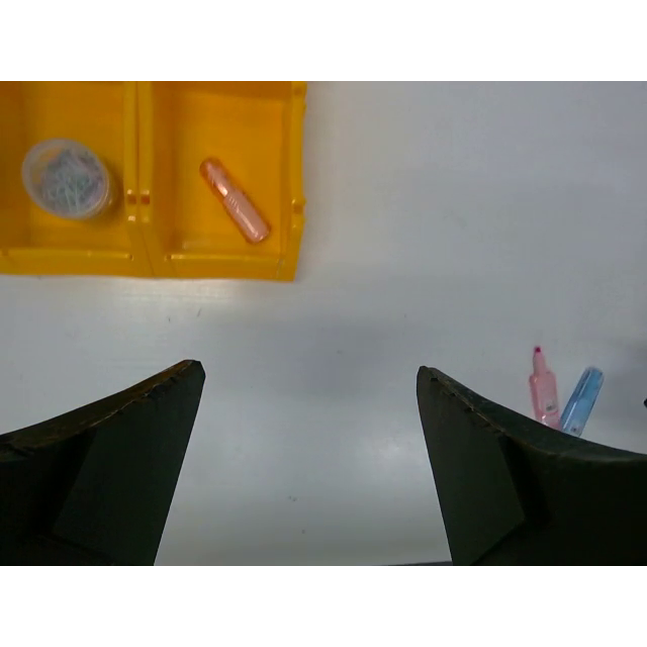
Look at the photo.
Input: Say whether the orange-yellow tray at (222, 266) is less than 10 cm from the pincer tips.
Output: no
